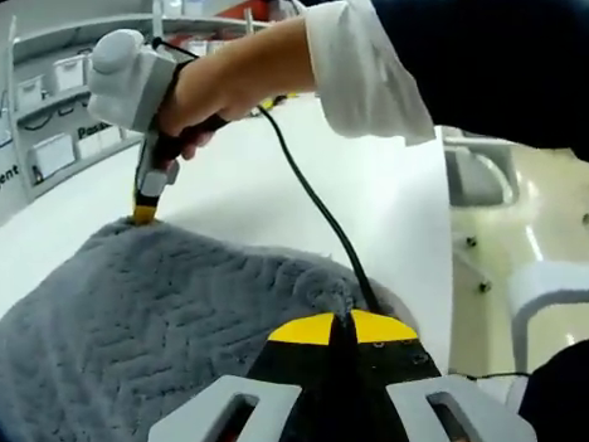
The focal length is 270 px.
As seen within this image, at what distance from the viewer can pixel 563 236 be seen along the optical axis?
3.009 ft

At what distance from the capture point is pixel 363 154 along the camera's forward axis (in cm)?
38.0

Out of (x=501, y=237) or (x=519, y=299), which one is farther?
(x=501, y=237)

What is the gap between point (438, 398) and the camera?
0.054 meters

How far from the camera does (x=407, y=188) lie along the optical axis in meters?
0.261

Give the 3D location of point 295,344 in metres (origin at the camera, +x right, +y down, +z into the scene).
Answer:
(-0.001, 0.045, 0.090)

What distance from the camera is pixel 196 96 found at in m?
0.191

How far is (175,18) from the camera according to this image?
1926mm

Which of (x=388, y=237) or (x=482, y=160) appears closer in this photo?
(x=388, y=237)

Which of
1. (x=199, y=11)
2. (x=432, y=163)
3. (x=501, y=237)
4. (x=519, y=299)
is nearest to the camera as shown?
(x=519, y=299)

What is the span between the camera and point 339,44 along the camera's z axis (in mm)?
146

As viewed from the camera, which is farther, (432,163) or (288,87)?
(432,163)

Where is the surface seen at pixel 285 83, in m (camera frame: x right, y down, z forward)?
(-0.010, -0.103, 0.185)

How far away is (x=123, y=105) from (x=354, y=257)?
0.220 m

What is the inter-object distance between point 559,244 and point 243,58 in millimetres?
1620

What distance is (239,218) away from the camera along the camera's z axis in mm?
268

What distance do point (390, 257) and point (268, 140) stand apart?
1.478 ft

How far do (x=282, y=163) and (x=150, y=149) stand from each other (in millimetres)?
221

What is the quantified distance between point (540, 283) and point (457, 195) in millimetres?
610

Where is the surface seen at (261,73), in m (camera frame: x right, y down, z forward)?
(-0.029, -0.108, 0.176)

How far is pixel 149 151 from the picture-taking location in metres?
0.219

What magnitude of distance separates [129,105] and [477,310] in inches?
44.94

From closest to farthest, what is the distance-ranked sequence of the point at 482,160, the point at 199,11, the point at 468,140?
the point at 468,140, the point at 482,160, the point at 199,11
